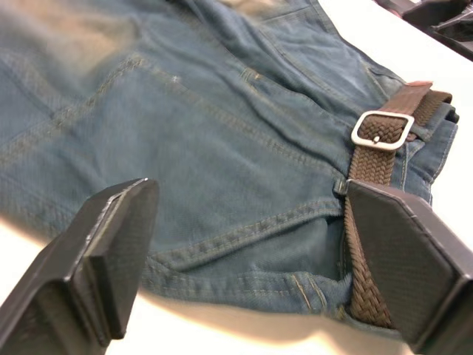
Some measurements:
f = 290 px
[request] Would a 6 centimeters slot accommodate the silver buckle widthwise? True or false?
[reply] True
